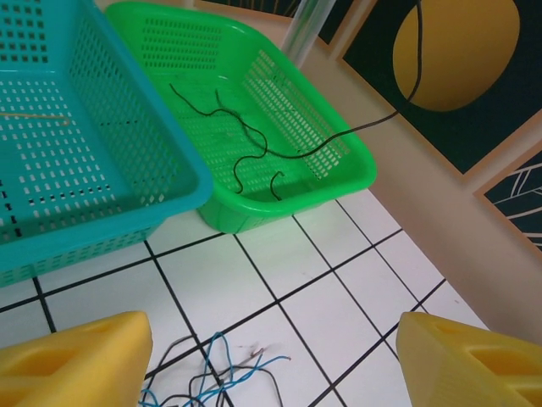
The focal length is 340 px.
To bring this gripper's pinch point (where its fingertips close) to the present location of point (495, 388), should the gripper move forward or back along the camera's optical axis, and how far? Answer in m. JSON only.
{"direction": "back", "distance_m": 0.037}

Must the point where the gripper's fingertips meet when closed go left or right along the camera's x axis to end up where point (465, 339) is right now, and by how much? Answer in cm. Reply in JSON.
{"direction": "right", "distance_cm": 4.2}

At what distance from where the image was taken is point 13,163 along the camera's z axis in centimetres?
33.8

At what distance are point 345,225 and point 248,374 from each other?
0.873 ft

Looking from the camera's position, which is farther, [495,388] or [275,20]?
[275,20]

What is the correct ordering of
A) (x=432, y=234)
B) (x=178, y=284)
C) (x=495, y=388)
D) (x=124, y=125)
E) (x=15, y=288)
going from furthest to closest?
(x=432, y=234) → (x=124, y=125) → (x=178, y=284) → (x=15, y=288) → (x=495, y=388)

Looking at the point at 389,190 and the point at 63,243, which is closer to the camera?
the point at 63,243

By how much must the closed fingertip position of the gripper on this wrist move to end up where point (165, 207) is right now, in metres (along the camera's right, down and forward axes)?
(-0.081, -0.033, 0.164)

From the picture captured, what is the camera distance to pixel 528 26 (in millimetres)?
433

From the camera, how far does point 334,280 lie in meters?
0.426

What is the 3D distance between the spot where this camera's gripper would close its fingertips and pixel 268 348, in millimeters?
262

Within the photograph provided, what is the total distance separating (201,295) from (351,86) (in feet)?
1.615

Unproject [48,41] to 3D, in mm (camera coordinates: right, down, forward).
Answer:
(-275, -203, 413)

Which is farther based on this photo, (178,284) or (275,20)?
(275,20)

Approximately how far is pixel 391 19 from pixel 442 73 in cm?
12.9

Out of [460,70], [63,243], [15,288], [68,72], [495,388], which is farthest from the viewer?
[460,70]

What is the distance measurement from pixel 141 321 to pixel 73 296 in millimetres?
246

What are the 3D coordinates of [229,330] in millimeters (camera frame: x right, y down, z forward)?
(-39, 122, 328)

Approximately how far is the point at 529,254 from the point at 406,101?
301 mm

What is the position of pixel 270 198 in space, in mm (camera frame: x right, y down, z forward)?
(2, -9, 461)

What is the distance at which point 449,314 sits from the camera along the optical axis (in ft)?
1.564

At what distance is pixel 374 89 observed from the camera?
0.606 m

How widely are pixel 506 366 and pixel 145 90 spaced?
1.152 ft

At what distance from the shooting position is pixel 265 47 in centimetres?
55.7

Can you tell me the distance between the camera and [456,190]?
53.9 cm

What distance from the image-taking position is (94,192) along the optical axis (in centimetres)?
35.5

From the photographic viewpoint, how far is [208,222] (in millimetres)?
388
